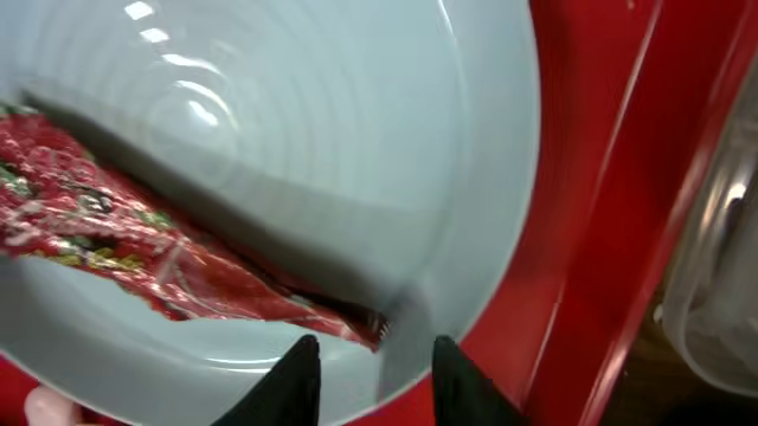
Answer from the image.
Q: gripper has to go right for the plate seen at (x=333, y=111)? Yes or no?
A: no
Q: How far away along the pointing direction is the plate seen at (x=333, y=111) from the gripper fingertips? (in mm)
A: About 30mm along the axis.
